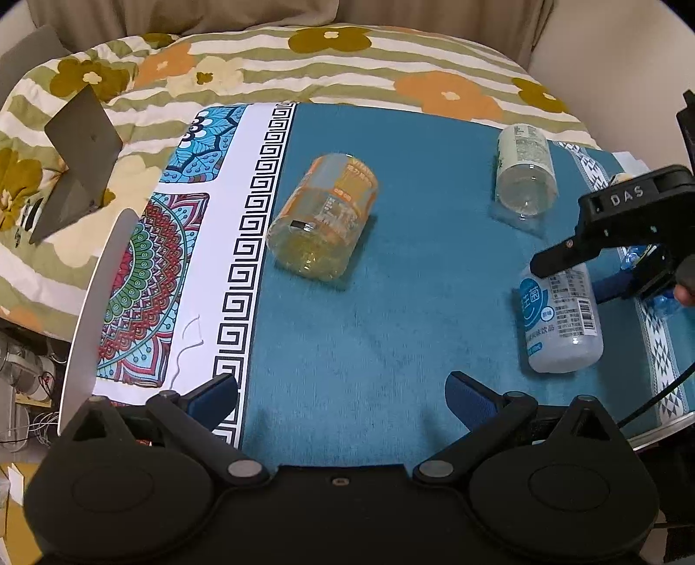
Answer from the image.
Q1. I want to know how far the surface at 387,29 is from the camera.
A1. 87 cm

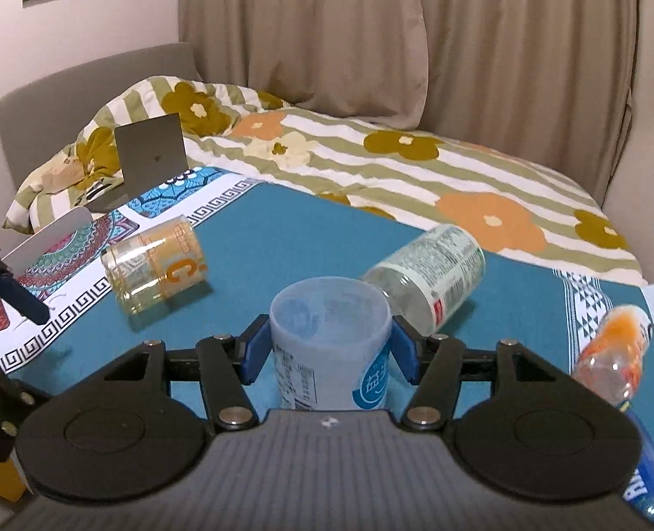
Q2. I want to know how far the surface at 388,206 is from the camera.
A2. 73 cm

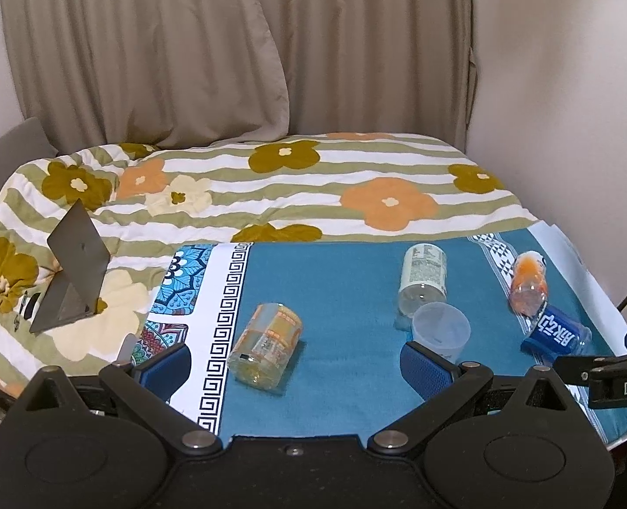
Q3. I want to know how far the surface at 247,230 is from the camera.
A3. 88 cm

